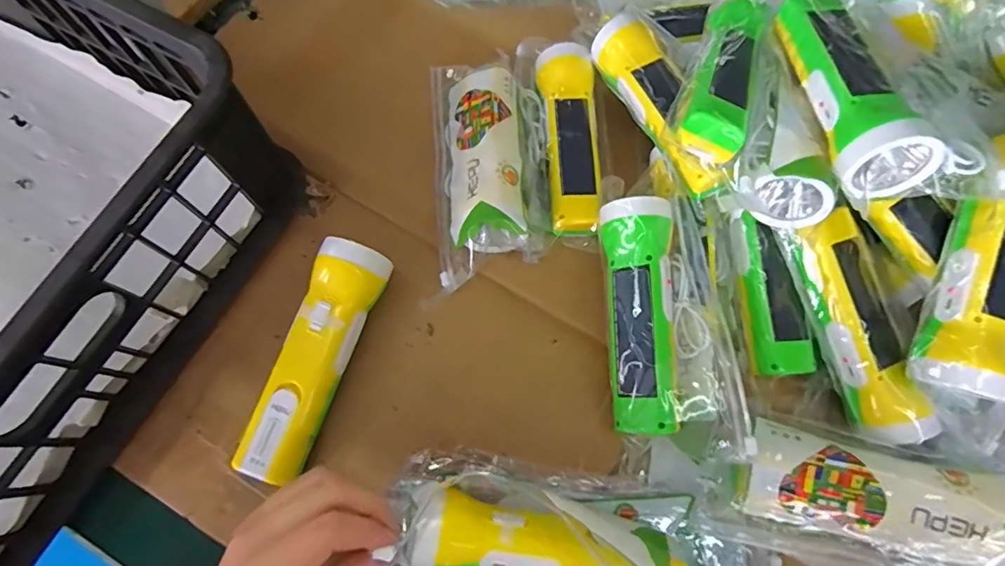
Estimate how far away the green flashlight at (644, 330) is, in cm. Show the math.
Opposite edges: (635, 195), (641, 434)
Physical size ~ 17.6 cm
Size in pixels = sqrt((641 - 635)**2 + (434 - 195)**2) = 239 px
Focal length ~ 510 px
Depth = focal length * physical size / size in pixels = 510 * 17.6 / 239 = 37.6 cm
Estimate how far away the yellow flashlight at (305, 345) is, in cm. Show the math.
Opposite edges: (363, 245), (256, 480)
Physical size ~ 18.4 cm
Size in pixels = sqrt((363 - 256)**2 + (480 - 245)**2) = 258 px
Depth = focal length * physical size / size in pixels = 510 * 18.4 / 258 = 36.4 cm
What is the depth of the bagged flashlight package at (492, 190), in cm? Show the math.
Opposite edges: (442, 66), (452, 291)
Physical size ~ 18.7 cm
Size in pixels = sqrt((452 - 442)**2 + (291 - 66)**2) = 225 px
Depth = focal length * physical size / size in pixels = 510 * 18.7 / 225 = 42.4 cm
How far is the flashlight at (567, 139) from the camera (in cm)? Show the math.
Opposite edges: (562, 42), (574, 235)
Physical size ~ 16.8 cm
Size in pixels = sqrt((574 - 562)**2 + (235 - 42)**2) = 193 px
Depth = focal length * physical size / size in pixels = 510 * 16.8 / 193 = 44.4 cm
